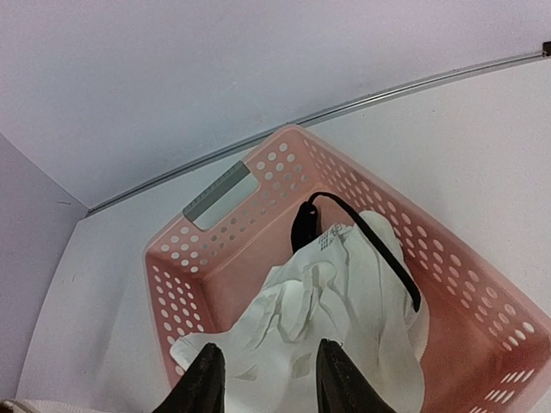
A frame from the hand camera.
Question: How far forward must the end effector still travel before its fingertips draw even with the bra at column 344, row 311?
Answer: 39 millimeters

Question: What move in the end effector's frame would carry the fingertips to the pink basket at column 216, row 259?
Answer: 61 millimeters left; 112 millimeters down; 210 millimeters forward

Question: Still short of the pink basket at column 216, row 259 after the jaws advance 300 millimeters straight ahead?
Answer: No

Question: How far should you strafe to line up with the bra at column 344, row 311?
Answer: 37 millimeters right

